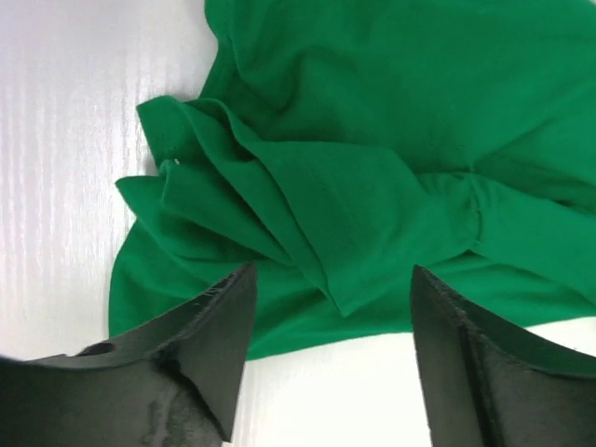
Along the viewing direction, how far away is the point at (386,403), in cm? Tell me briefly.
The distance from the camera to the point at (386,403) is 25.1 cm.
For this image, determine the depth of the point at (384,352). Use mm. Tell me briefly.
From the lens, the point at (384,352) is about 239 mm away.
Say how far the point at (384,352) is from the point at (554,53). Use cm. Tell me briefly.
The distance of the point at (384,352) from the point at (554,53) is about 18.8 cm.
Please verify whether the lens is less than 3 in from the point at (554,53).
No.
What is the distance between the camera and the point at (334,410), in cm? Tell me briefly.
From the lens, the point at (334,410) is about 24.6 cm away.
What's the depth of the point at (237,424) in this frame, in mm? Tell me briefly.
The range from the camera to the point at (237,424) is 238 mm.
